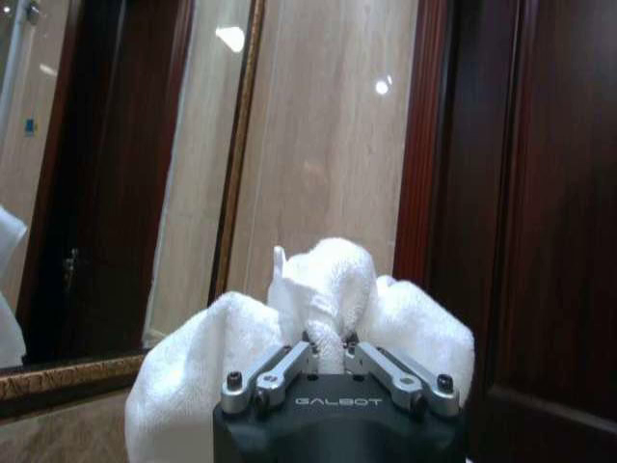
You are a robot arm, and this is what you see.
viewer distance to the spot at pixel x=121, y=109 ... 1231 millimeters
estimated depth of the spot at pixel x=163, y=289 ... 910 millimeters
measured depth of the spot at pixel x=470, y=219 ... 689 millimeters
the spot at pixel x=221, y=168 range from camera ... 868 millimeters
the spot at pixel x=528, y=215 distance to camera ... 643 millimeters
